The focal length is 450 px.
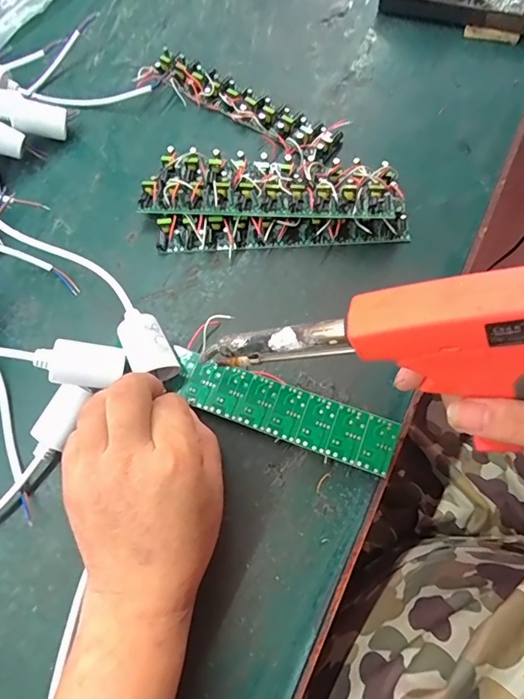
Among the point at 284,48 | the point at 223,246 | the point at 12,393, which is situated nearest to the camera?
the point at 12,393

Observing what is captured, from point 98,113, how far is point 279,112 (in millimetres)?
173

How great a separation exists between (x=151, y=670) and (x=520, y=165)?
1.577 m

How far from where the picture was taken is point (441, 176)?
0.393m

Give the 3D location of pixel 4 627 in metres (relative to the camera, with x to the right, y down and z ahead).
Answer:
(-0.157, 0.169, 0.274)

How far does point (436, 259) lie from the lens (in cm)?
36.2

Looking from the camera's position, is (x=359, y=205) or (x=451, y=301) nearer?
(x=451, y=301)

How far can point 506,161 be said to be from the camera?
0.394 metres

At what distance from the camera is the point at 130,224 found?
38.1 centimetres

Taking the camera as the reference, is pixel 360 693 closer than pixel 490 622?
No

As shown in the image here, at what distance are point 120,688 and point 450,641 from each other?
18.1 cm

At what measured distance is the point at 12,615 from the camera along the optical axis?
0.905 ft

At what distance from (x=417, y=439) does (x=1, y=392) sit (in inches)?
14.37

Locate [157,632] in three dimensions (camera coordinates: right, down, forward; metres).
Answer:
(-0.053, 0.142, 0.226)

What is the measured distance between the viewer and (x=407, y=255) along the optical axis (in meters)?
0.365

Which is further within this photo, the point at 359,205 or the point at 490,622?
the point at 359,205

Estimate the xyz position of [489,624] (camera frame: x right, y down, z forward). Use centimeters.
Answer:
(12.1, 14.6, 23.9)

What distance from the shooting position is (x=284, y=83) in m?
0.439

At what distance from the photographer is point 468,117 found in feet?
1.349

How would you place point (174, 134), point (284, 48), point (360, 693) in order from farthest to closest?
1. point (284, 48)
2. point (174, 134)
3. point (360, 693)

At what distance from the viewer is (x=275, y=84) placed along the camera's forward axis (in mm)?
440

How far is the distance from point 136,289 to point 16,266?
0.341 feet

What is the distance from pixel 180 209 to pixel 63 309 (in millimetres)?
123
